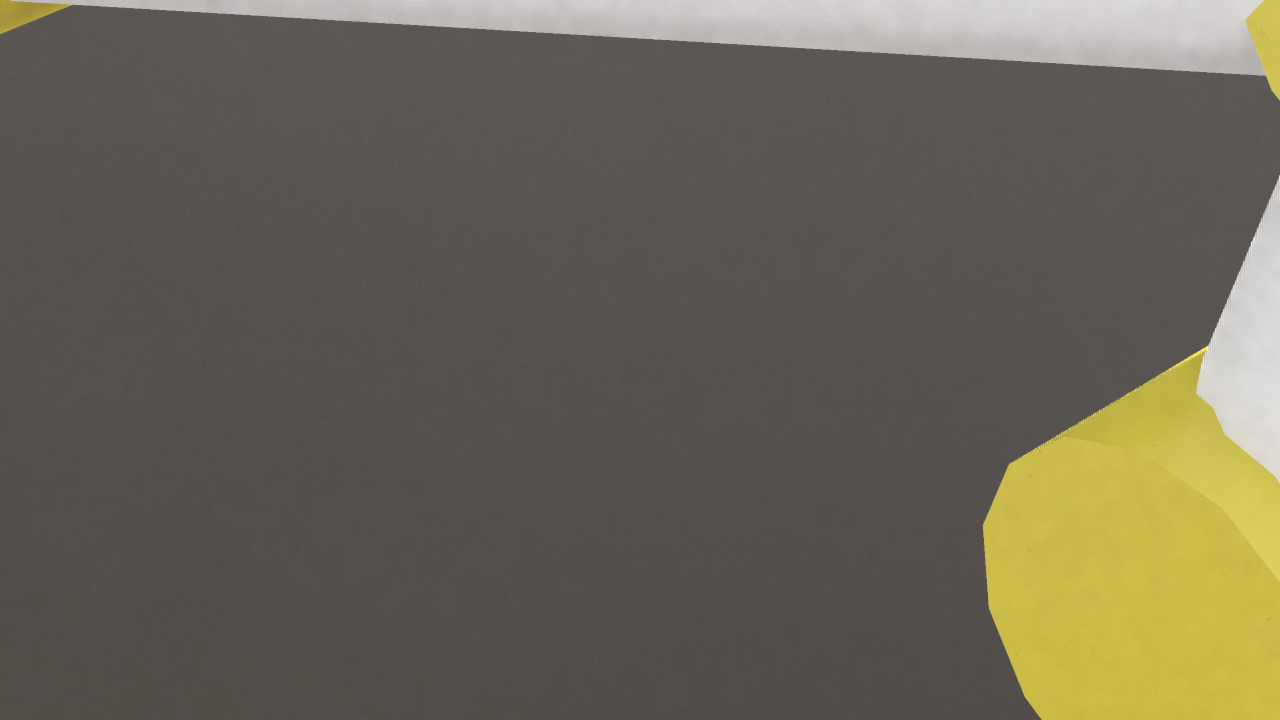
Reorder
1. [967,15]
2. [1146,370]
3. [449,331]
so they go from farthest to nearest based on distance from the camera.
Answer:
[449,331] > [1146,370] > [967,15]

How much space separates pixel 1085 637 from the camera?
1.503ft

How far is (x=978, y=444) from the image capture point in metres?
0.874

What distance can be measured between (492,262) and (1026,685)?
42.4cm

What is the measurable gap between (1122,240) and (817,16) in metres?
0.417

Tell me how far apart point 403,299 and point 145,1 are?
418 millimetres

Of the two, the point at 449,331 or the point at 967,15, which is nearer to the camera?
the point at 967,15

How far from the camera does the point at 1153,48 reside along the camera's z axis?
397mm

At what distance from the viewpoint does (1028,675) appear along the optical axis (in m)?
0.472

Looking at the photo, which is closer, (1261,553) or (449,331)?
(1261,553)

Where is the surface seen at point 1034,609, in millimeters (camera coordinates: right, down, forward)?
(56, 35, 465)

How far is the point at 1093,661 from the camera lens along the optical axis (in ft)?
1.506

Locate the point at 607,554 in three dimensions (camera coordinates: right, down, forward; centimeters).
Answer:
(-0.9, 5.5, 93.6)

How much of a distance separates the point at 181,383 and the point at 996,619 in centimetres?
50.2

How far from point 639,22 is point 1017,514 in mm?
88

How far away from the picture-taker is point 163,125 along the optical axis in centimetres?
88.2

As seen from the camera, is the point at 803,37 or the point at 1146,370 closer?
the point at 803,37

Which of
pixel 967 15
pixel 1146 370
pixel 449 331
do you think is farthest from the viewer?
pixel 449 331

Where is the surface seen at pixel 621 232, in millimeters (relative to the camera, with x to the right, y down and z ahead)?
(-5, -33, 863)

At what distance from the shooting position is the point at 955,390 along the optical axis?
0.865m

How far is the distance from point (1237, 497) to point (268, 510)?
0.568 metres

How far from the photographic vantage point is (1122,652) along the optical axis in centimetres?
45.3

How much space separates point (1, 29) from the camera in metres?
0.509
